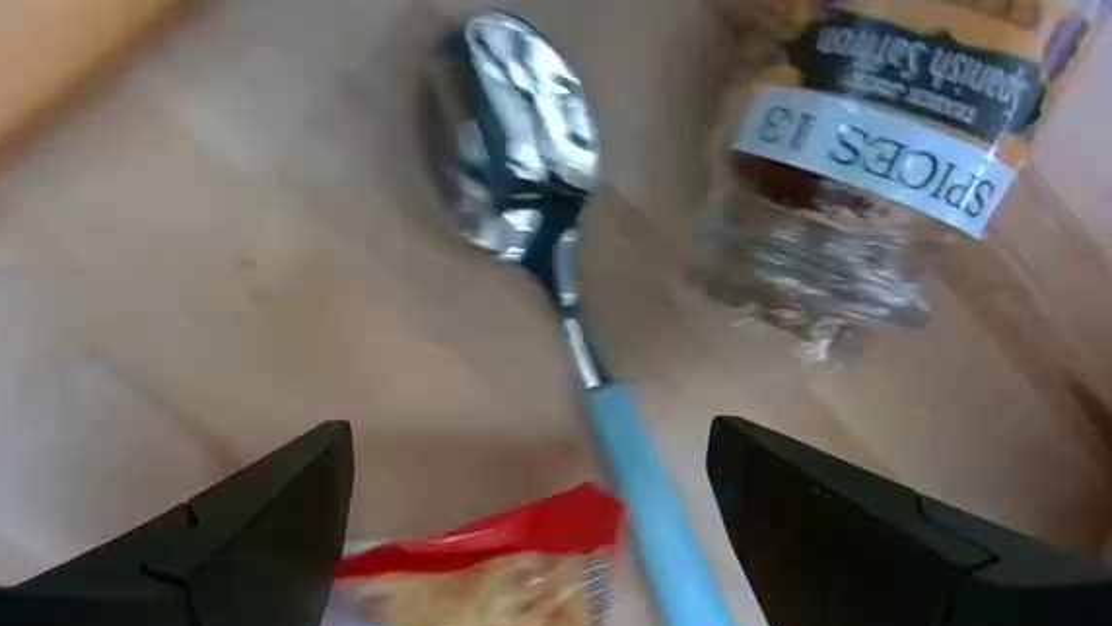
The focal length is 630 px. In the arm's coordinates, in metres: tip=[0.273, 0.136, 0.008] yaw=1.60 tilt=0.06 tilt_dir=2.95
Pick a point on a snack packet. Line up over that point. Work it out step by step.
Snack packet: at (490, 582)
Spot straight below the gripper: (538, 411)
Offset right in the picture ≈ -0.010 m
Offset up in the picture ≈ -0.025 m
Picture right, in the arm's axes = (cos(yaw), sin(yaw)) = (cos(1.60), sin(1.60)) = (-0.029, 1.000)
Picture up, in the arm's axes = (-sin(yaw), cos(yaw)) = (-1.000, -0.029)
Move = offset right * picture right + offset up * picture up = -0.010 * (-0.029, 1.000) + (-0.025) * (-1.000, -0.029) = (0.025, -0.009) m
Target = tip + move = (0.273, 0.136) + (0.025, -0.009) = (0.298, 0.127) m
Length of the move = sqrt(0.025^2 + (-0.009)^2) = 0.027 m
Lined up already (within 0.02 m)? 0.027 >= 0.02, so no
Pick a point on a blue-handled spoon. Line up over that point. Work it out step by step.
Blue-handled spoon: at (547, 214)
Spot straight below the gripper: (538, 411)
Offset right in the picture ≈ 0.000 m
Offset up in the picture ≈ 0.039 m
Picture right, in the arm's axes = (cos(yaw), sin(yaw)) = (cos(1.60), sin(1.60)) = (-0.029, 1.000)
Picture up, in the arm's axes = (-sin(yaw), cos(yaw)) = (-1.000, -0.029)
Move = offset right * picture right + offset up * picture up = 0.000 * (-0.029, 1.000) + 0.039 * (-1.000, -0.029) = (-0.039, -0.001) m
Target = tip + move = (0.273, 0.136) + (-0.039, -0.001) = (0.234, 0.135) m
Length of the move = sqrt((-0.039)^2 + (-0.001)^2) = 0.039 m
Lined up already (within 0.02 m)? 0.039 >= 0.02, so no
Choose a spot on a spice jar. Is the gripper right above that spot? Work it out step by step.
Spice jar: at (860, 144)
Spot straight below the gripper: (538, 411)
Offset right in the picture ≈ 0.038 m
Offset up in the picture ≈ 0.051 m
Picture right, in the arm's axes = (cos(yaw), sin(yaw)) = (cos(1.60), sin(1.60)) = (-0.029, 1.000)
Picture up, in the arm's axes = (-sin(yaw), cos(yaw)) = (-1.000, -0.029)
Move = offset right * picture right + offset up * picture up = 0.038 * (-0.029, 1.000) + 0.051 * (-1.000, -0.029) = (-0.052, 0.037) m
Target = tip + move = (0.273, 0.136) + (-0.052, 0.037) = (0.221, 0.173) m
Length of the move = sqrt((-0.052)^2 + 0.037^2) = 0.064 m
Lined up (within 0.02 m)? 0.064 >= 0.02, so no
